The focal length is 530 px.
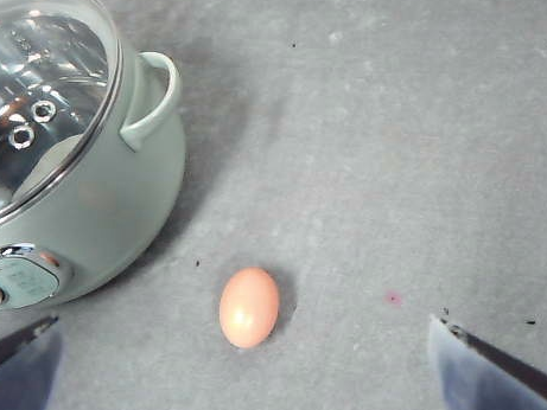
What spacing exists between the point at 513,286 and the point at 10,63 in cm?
42.2

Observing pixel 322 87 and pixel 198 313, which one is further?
pixel 322 87

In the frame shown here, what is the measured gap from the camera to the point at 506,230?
38.9 cm

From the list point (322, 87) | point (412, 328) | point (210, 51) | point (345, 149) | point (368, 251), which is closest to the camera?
point (412, 328)

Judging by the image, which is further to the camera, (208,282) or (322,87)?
(322,87)

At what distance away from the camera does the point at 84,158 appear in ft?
1.13

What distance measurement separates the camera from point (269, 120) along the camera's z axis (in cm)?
48.9

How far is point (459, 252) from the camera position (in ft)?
1.28

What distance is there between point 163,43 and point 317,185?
25.1cm

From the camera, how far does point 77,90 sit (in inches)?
18.17

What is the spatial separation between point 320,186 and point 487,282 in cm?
14.6

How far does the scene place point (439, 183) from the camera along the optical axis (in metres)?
0.42

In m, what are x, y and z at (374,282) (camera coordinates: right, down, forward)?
(0.074, 0.057, 0.394)

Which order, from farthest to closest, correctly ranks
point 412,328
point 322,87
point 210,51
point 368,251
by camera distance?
point 210,51 > point 322,87 > point 368,251 > point 412,328

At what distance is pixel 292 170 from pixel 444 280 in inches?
6.07

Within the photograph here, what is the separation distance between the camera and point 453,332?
124 millimetres

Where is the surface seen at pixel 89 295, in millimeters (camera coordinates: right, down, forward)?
(-155, 77, 446)

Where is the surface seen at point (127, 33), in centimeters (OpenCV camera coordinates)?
(-16.0, -18.8, 59.2)

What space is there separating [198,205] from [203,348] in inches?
4.99

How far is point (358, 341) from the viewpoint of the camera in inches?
14.78

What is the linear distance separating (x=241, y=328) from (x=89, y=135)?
0.537 feet

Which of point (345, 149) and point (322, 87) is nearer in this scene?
point (345, 149)

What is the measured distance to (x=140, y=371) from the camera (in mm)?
403
